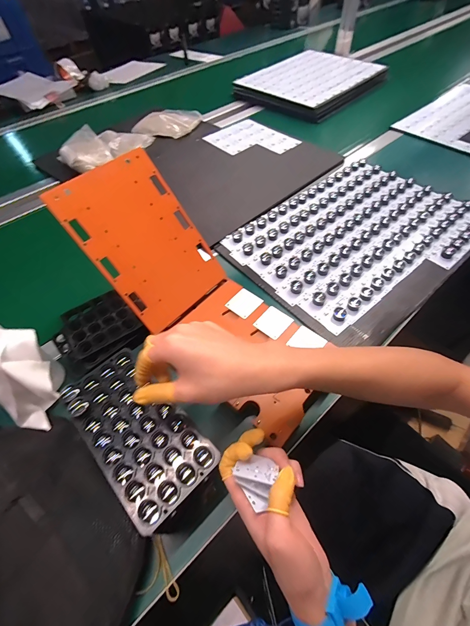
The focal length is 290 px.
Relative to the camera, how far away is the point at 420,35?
1.499m

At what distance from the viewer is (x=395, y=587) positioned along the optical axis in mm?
361

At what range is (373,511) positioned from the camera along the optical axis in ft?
1.352

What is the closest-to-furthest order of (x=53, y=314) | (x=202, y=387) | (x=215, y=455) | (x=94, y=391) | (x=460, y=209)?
(x=202, y=387) → (x=215, y=455) → (x=94, y=391) → (x=460, y=209) → (x=53, y=314)

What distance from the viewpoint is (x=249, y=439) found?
1.040ft

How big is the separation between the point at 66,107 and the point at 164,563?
143.7 centimetres

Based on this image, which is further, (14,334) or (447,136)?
(447,136)

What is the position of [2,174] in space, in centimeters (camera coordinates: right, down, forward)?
(-96.0, -57.0, 120.6)

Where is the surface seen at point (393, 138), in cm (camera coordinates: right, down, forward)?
(47.2, -51.8, 87.0)

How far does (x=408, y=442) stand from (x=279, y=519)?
2.373 ft

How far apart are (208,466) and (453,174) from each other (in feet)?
3.134

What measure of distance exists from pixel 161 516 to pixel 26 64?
2.568 metres

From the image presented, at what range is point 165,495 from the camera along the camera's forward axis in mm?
296

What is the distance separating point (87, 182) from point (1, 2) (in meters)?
2.172

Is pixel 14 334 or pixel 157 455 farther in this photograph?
pixel 14 334

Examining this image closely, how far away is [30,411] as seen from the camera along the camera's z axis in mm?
403

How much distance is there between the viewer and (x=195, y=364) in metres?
0.272

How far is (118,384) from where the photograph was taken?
0.373 m

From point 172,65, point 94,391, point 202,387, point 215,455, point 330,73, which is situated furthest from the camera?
point 172,65

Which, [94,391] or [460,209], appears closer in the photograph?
[94,391]

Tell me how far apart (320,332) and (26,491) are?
44.6 cm

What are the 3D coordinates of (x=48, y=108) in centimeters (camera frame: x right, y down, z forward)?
(-69.5, -76.3, 108.8)

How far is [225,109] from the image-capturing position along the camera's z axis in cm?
105.3
